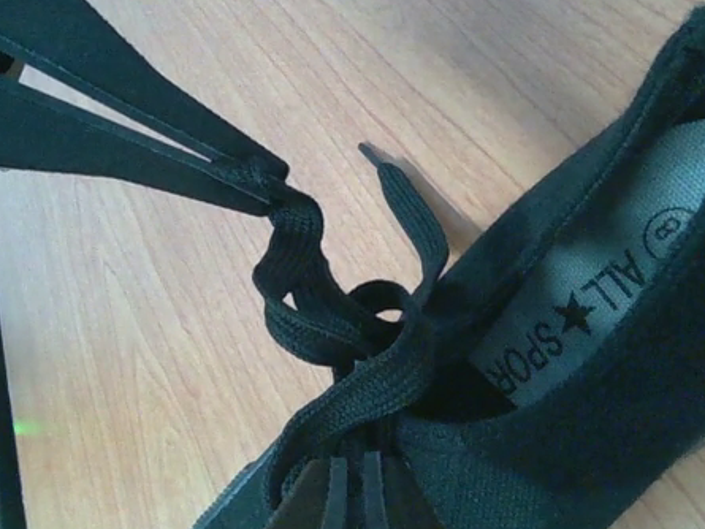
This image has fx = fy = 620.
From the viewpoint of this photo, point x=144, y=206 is 334 millimeters away.
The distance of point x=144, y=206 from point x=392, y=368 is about 256 millimeters.
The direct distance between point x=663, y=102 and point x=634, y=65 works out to 72 millimeters.
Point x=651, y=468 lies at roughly 114 millimeters from the camera.
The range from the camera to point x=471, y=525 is 118 millimeters.
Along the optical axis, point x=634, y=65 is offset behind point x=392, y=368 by 58 millimeters.
